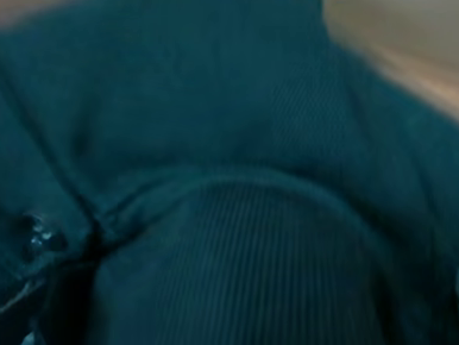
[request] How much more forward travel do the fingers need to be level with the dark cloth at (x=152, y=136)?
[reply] Roughly 0.128 m ahead of the tips.
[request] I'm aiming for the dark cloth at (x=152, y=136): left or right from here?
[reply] Left!
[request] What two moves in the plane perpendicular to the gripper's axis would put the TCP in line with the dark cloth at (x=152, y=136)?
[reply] Shift 0.067 m to the left and 0.022 m down.
